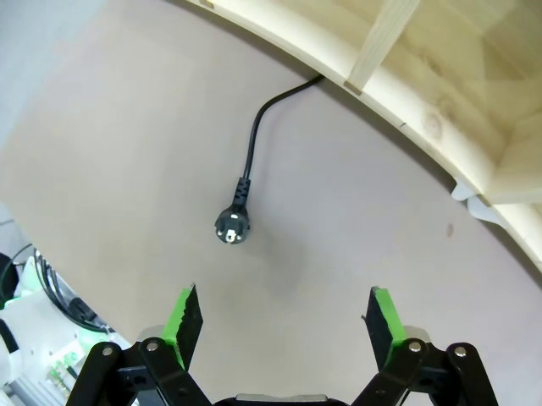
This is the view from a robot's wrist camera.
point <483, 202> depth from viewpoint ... 297 millimetres.
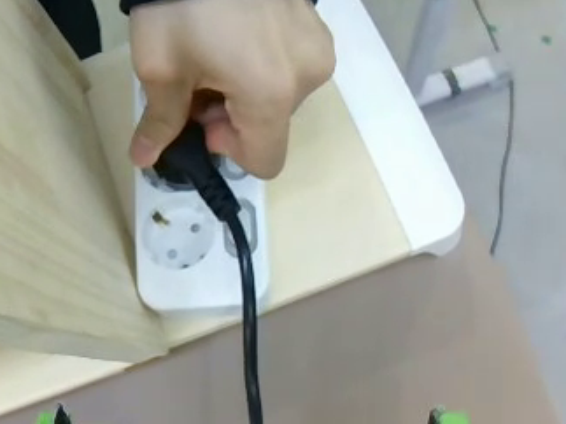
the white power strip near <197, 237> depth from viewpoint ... 331 millimetres.
